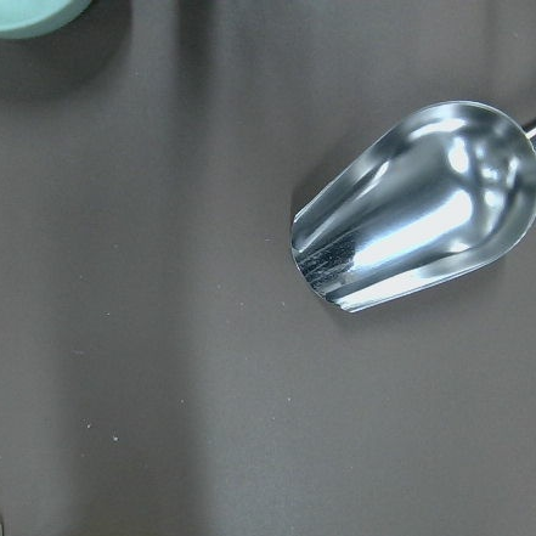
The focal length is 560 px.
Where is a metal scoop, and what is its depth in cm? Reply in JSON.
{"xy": [418, 204], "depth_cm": 33.7}
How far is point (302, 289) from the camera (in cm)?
36.5
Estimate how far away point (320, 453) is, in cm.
36.9
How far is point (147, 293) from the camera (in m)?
0.367
